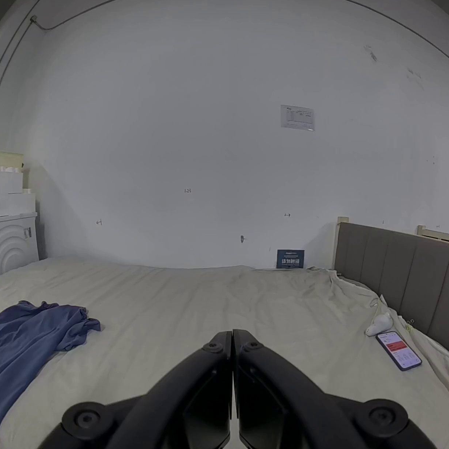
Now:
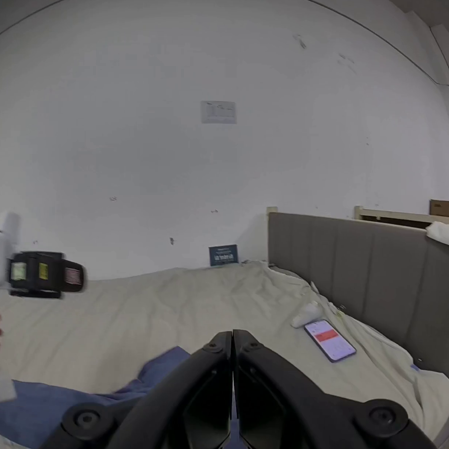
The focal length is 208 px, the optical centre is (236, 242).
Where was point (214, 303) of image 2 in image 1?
[288, 304]
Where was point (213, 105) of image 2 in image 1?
[292, 110]
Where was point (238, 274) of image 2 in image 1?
[307, 279]
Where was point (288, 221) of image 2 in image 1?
[362, 232]
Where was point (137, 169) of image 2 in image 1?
[215, 165]
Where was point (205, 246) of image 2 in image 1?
[275, 248]
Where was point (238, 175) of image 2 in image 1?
[312, 181]
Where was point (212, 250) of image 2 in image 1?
[280, 252]
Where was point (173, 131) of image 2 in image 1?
[252, 131]
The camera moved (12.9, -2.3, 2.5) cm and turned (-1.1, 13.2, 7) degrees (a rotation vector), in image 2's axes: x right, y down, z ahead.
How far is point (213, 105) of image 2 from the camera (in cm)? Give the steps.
Match in image 1: (292, 110)
Lens distortion: too large to triangulate
Depth by eye: about 112.9 cm
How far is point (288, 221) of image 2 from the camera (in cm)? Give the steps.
Match in image 1: (362, 232)
Lens distortion: too large to triangulate
Depth by eye: about 96.7 cm
